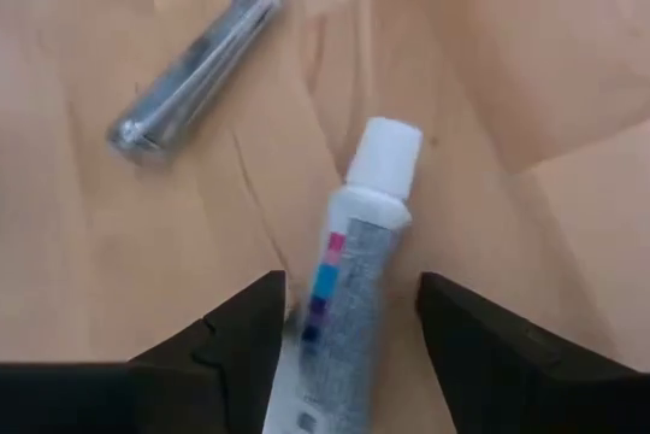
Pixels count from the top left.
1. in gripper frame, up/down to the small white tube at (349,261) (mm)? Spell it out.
up eleven millimetres
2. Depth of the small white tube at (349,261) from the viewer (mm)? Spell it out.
one hundred millimetres
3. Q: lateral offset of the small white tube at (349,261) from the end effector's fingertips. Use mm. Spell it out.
left four millimetres
